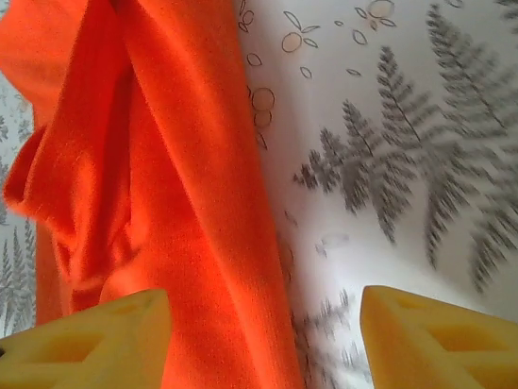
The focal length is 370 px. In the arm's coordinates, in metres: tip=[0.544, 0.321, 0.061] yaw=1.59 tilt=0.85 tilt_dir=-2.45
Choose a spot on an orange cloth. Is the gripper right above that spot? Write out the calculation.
Orange cloth: pixel (138, 171)
Spot straight below the gripper: (327, 287)
Gap right in the image ≈ -0.071 m
Gap up in the image ≈ 0.044 m
Image right, in the arm's axes = (cos(yaw), sin(yaw)) = (cos(1.59), sin(1.59)) = (-0.019, 1.000)
Image up, in the arm's axes = (-sin(yaw), cos(yaw)) = (-1.000, -0.019)
Move = gap right × image right + gap up × image up = -0.071 × (-0.019, 1.000) + 0.044 × (-1.000, -0.019) = (-0.043, -0.072) m
Goal = tip + move = (0.544, 0.321) + (-0.043, -0.072) = (0.501, 0.249) m
Length of the move = √((-0.043)² + (-0.072)²) = 0.084 m
Lined up (within 0.02 m)? 0.084 ≥ 0.02, so no
